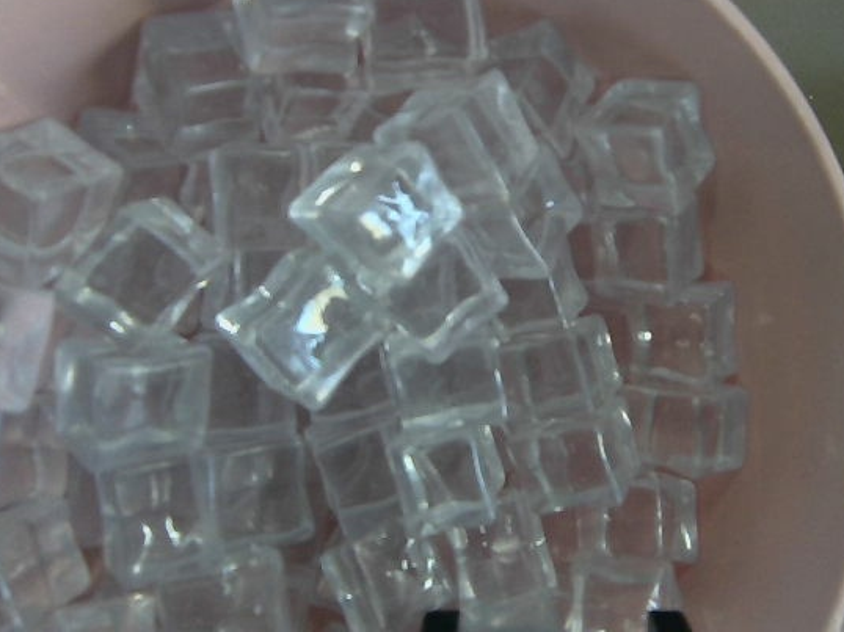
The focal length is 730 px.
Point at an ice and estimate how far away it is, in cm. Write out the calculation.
Position in the image: (54, 185)
Edge pixels: (56, 121), (56, 275)
Apparent size = 275 - 121 = 154 px
Actual size ≈ 2.9 cm
Distance = focal length · actual size / apparent size = 730 · 2.9 / 154 = 13.7 cm
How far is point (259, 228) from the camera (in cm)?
14.8
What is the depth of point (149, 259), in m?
0.142
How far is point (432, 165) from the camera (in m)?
0.144
